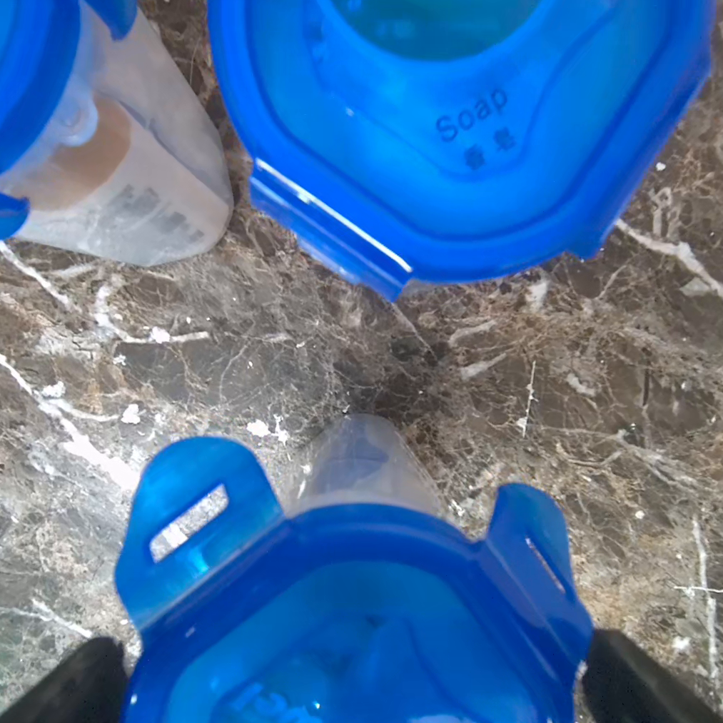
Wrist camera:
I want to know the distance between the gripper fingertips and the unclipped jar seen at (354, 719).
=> Something like 0.011m.
